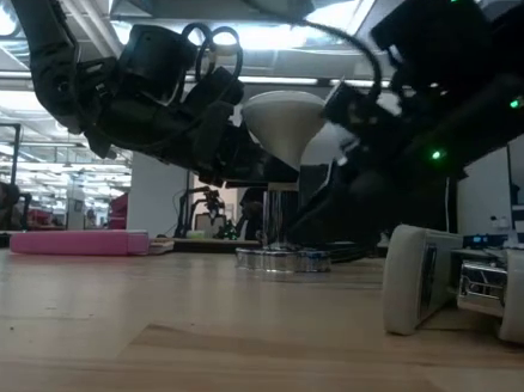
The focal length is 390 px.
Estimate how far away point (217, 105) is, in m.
0.328
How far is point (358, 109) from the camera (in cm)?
27.5
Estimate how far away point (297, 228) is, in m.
0.336
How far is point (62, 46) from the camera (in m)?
0.396
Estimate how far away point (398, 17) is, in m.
0.277
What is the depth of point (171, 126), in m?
0.395
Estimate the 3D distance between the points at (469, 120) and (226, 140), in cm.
19.6
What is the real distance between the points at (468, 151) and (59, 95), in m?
0.360
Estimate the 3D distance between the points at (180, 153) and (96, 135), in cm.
9.1
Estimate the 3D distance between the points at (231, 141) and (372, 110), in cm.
13.6
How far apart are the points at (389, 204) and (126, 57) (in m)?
0.319
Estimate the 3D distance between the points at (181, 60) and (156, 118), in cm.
8.0
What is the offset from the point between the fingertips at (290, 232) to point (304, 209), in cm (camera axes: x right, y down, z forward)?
1.4, -2.1, 0.5
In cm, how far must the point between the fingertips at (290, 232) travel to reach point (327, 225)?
4.5
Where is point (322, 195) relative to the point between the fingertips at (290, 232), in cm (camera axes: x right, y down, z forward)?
3.0, -3.4, 0.0
